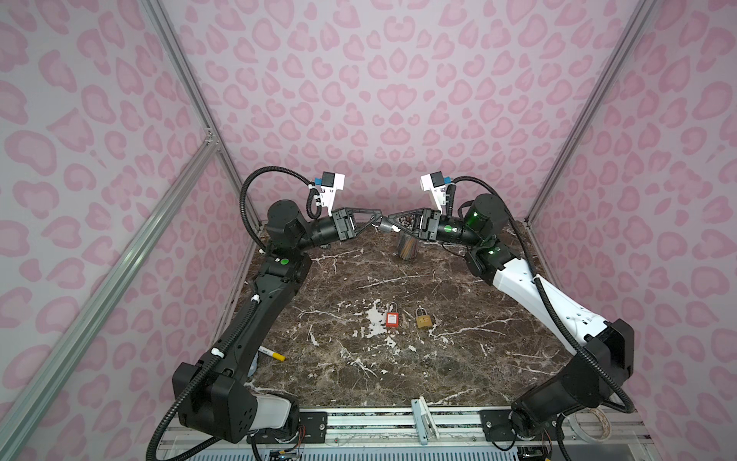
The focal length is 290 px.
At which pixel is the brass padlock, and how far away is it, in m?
(423, 320), 0.929 m
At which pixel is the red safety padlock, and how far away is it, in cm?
(393, 319), 92.5 cm
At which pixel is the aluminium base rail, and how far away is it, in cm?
(383, 433), 74.4 cm
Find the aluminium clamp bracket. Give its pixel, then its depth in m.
(425, 427), 0.726 m
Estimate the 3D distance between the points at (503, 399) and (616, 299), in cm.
44.5
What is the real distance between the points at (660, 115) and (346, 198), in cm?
95.6
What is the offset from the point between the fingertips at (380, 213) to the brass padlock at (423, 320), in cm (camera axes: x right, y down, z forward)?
14.3, 31.2, 30.7
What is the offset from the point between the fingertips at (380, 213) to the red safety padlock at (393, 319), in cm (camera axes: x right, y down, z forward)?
4.3, 30.9, 30.3
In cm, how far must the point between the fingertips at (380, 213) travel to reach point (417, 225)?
8.7
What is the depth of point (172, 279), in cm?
78.8
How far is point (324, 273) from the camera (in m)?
1.063
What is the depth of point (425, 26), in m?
0.764
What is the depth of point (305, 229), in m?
0.528
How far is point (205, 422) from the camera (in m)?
0.423
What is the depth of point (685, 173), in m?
0.652
